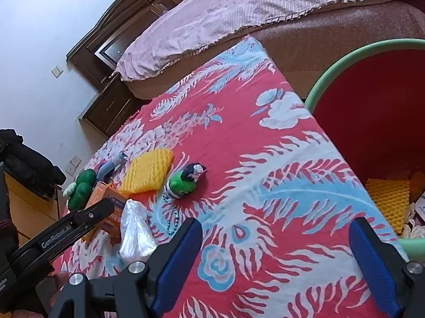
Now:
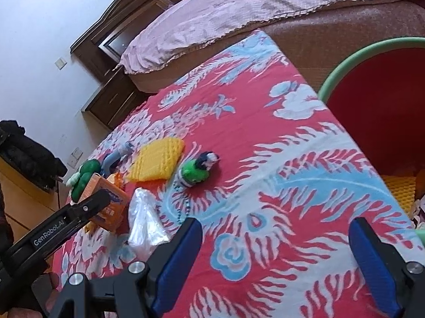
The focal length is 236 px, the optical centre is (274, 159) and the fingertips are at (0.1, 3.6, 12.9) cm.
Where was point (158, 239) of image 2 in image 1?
[149, 249]
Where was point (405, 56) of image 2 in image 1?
[397, 58]
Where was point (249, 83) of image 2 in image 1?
[237, 92]
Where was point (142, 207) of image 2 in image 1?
[133, 219]
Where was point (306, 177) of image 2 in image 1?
[289, 188]
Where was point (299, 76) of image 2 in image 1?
[286, 83]
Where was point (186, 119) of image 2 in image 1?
[176, 129]
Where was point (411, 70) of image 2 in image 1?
[402, 72]
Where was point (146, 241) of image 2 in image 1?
[136, 252]
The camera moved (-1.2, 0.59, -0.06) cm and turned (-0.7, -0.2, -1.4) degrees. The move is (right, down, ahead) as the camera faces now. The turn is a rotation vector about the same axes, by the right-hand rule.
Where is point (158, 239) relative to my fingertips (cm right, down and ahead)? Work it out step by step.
Match in image 1: (149, 249)
Lens distortion: too large to triangulate
Estimated depth ≈ 17.0 cm
Right of the camera ≈ -9.6 cm
Down from the camera ≈ 6.6 cm
Offset = (right, down, depth) - fingertips = (-9.6, 6.6, 17.0) - (0.1, 3.6, 12.9) = (-9.7, 3.0, 4.1) cm
Would closing now pinch that exact spot? no
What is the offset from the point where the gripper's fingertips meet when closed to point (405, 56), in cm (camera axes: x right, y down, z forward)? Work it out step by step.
Match in image 1: (397, 58)
Lens distortion: too large to triangulate
Estimated depth ≈ 24.4 cm
Right of the camera ≈ 16.6 cm
Down from the camera ≈ -13.1 cm
Offset = (right, down, depth) - fingertips = (16.6, -13.1, 24.4) - (0.1, 3.6, 12.9) = (16.5, -16.7, 11.5) cm
Would closing now pinch that exact spot? no
